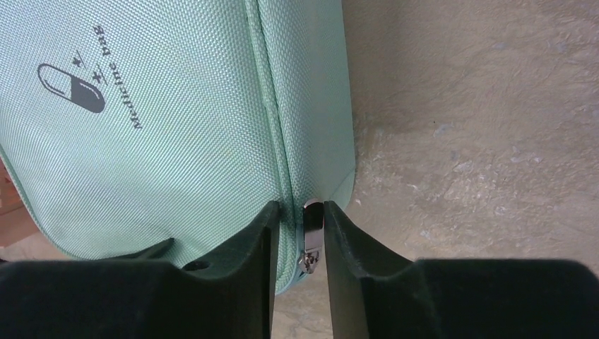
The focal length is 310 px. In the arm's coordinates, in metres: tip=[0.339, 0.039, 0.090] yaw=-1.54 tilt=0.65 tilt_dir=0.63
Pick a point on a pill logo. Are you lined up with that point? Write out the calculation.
Pill logo: at (61, 82)
Where the gripper would land if lowered vertically: (301, 205)
Offset right in the image ≈ -0.133 m
Offset up in the image ≈ 0.056 m
Image right, in the arm's axes = (cos(yaw), sin(yaw)) = (cos(-1.54), sin(-1.54)) = (0.031, -1.000)
Image up, in the arm's axes = (-sin(yaw), cos(yaw)) = (1.000, 0.031)
Move = offset right × image right + offset up × image up = -0.133 × (0.031, -1.000) + 0.056 × (1.000, 0.031) = (0.052, 0.135) m
New position = tip + move = (0.339, 0.039) + (0.052, 0.135) = (0.391, 0.174) m
Length of the move = √(0.052² + 0.135²) = 0.145 m
Lined up (within 0.02 m)? 0.145 ≥ 0.02, so no
